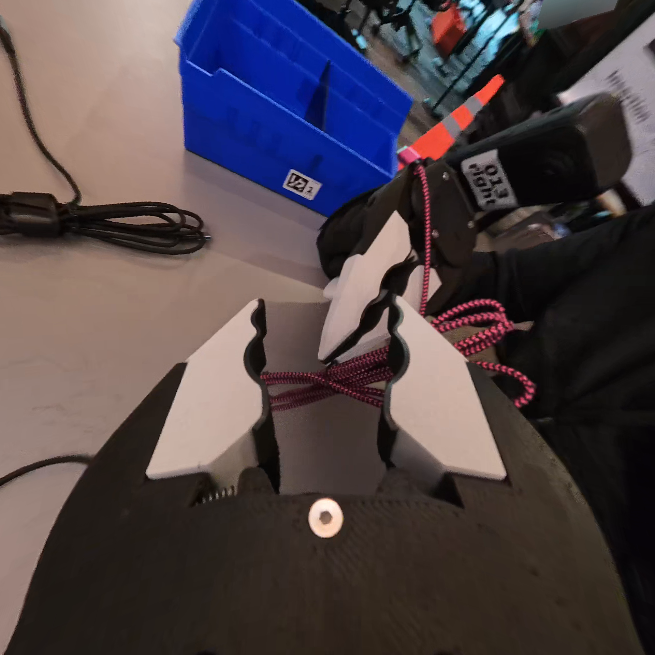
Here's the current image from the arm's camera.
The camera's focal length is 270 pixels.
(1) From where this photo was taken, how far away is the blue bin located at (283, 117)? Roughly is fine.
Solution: 26 centimeters.
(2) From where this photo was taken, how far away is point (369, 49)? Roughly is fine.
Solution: 244 centimeters.
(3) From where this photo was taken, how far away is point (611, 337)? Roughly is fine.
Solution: 30 centimeters.
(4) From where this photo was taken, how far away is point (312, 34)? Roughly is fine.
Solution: 36 centimeters.
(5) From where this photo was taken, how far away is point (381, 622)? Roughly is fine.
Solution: 4 centimeters.
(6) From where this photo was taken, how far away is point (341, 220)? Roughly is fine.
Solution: 21 centimeters.
